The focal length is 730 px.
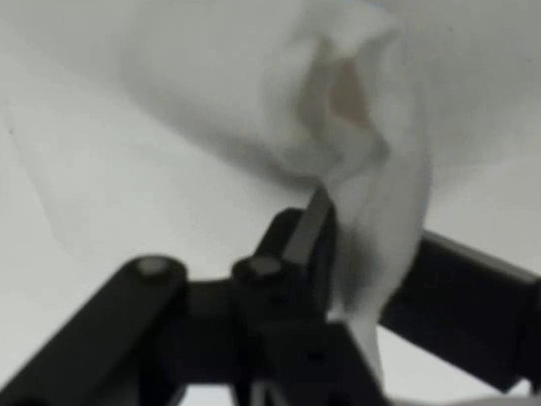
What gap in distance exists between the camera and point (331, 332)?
105mm

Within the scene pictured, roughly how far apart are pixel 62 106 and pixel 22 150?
0.112 feet

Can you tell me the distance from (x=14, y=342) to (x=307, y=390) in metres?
0.248

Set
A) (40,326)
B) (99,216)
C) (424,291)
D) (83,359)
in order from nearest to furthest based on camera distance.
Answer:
(83,359), (424,291), (99,216), (40,326)

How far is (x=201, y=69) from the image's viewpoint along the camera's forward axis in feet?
0.586

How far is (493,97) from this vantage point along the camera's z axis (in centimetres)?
24.0

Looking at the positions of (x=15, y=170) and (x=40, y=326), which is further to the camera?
(x=40, y=326)

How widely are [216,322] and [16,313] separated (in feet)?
0.690

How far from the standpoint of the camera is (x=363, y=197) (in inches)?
6.33

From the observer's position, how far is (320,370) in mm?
97

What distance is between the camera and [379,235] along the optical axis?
6.15 inches

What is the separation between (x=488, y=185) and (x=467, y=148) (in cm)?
1.9

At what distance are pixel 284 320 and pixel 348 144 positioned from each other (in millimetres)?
69

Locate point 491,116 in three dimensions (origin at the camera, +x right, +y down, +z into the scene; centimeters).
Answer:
(7.2, -2.9, 24.4)

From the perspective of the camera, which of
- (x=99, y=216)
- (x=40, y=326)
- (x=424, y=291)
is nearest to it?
(x=424, y=291)

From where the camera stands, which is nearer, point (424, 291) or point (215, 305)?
point (215, 305)

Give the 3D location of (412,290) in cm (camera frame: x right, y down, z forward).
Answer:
(2.7, 1.7, 14.6)

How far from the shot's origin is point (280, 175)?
0.618ft

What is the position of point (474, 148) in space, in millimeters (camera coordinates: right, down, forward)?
(68, -19, 251)

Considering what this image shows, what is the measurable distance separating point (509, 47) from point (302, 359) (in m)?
0.164

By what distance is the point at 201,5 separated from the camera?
178 millimetres

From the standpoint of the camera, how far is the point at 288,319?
0.369 ft
